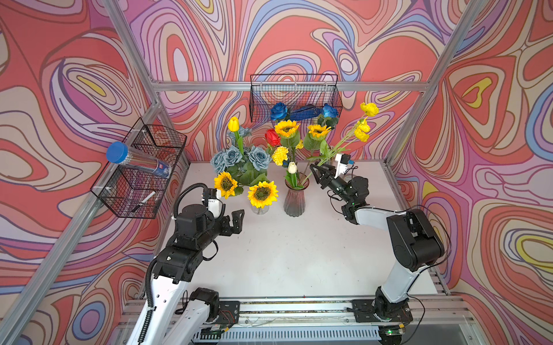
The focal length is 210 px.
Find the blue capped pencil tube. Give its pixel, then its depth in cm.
(121, 153), 62.4 cm
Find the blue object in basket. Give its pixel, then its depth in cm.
(303, 113), 92.0 cm
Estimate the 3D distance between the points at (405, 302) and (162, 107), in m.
1.213
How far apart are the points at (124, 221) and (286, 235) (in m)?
0.627
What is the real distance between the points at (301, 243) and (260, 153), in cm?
43.4
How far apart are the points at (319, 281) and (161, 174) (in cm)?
72.2
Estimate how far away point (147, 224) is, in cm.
90.2
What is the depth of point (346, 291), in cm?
80.3
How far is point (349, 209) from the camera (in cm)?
73.2
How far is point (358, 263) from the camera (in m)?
0.865
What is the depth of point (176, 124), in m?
1.058
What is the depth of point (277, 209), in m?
1.012
